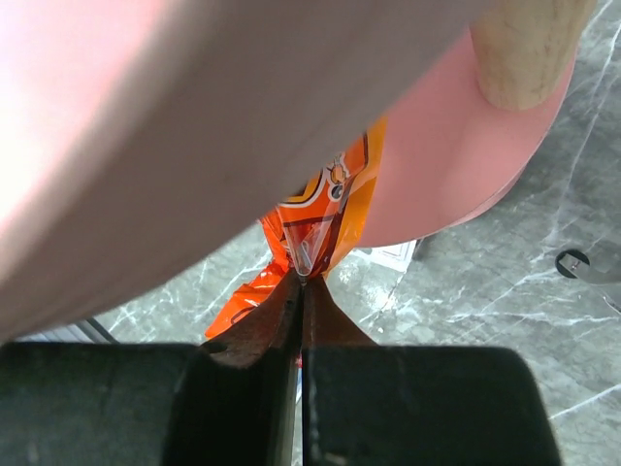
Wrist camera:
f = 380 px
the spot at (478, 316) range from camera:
345 millimeters
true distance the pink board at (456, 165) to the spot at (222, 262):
358 millimeters
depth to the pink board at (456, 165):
164 millimeters
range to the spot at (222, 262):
468 millimeters
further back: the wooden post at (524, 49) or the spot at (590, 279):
the spot at (590, 279)
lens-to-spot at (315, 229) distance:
126 millimeters
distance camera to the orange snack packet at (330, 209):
125 millimeters
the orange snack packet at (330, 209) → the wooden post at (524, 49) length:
75 millimeters
